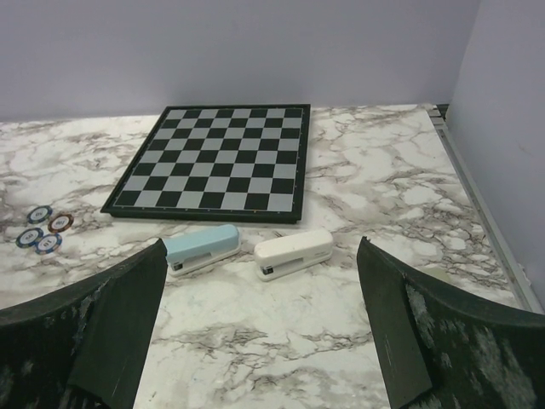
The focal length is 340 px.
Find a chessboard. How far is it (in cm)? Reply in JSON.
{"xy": [222, 164], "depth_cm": 57.9}
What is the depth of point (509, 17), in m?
0.490
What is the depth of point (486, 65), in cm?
55.4
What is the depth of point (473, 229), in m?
0.468
